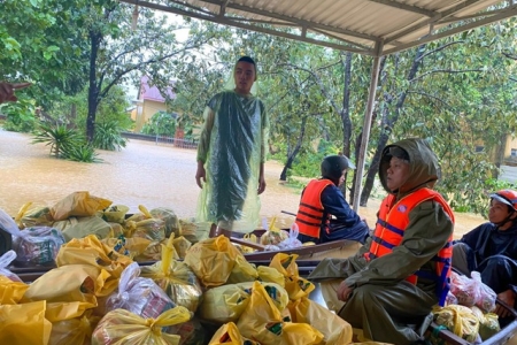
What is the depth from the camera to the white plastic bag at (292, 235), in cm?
398.6
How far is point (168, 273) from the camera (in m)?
1.918
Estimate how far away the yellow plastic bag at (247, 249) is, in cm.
458.4
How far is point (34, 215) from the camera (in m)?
3.459
